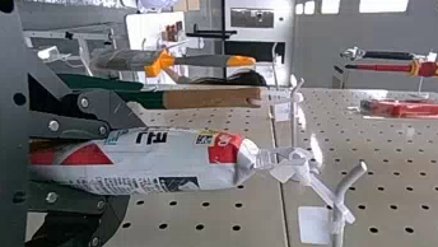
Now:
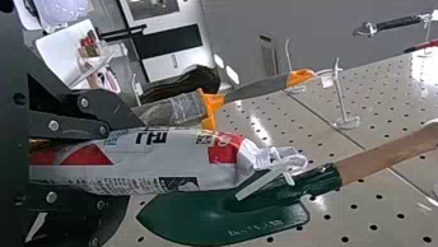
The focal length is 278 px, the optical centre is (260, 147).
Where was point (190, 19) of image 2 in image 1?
[280, 37]
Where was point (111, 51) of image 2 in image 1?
[186, 41]
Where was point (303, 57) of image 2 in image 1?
hidden
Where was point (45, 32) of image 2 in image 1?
[138, 11]
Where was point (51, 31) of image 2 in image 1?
[144, 12]
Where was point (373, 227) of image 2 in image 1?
hidden
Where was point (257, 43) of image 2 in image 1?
[330, 73]
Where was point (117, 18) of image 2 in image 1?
[217, 20]
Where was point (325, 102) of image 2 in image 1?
hidden
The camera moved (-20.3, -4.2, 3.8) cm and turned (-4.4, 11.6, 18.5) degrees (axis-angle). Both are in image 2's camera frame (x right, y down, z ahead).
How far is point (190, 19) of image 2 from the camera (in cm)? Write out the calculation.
In image 1: (280, 37)
Lens distortion: small
Without the rotation = (280, 37) rotated by (4.4, -11.6, -18.5) degrees = (182, 18)
Parallax in x = 182 - 190 = -8 px, too small to triangulate
Estimated depth: about 548.8 cm
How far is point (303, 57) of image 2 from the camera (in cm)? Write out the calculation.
In image 1: hidden, so can't triangulate
Estimated depth: about 327.1 cm
